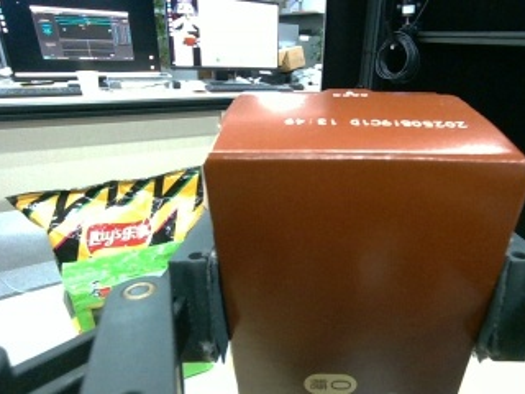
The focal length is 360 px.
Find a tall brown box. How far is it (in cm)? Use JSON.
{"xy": [368, 183], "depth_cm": 6.2}
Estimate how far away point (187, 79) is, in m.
1.885
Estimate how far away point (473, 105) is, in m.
1.192
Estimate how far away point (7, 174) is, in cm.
131.9
